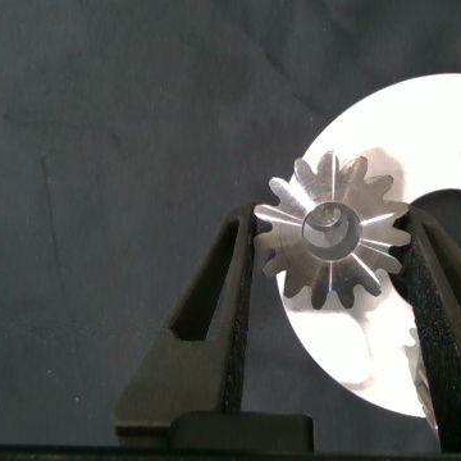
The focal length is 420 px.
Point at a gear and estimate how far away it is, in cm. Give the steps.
Position in the image: (333, 236)
Opposite edges: (329, 152), (335, 291)
Span in pixels = √((335 - 329)² + (291 - 152)²) = 139 px
True span ≈ 3.7 cm
Distance = focal length · true span / span in pixels = 420 · 3.7 / 139 = 11.2 cm
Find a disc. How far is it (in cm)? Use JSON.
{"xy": [433, 128], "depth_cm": 15.7}
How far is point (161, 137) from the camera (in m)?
0.167
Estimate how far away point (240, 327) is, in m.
0.086
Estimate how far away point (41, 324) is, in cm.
17.6
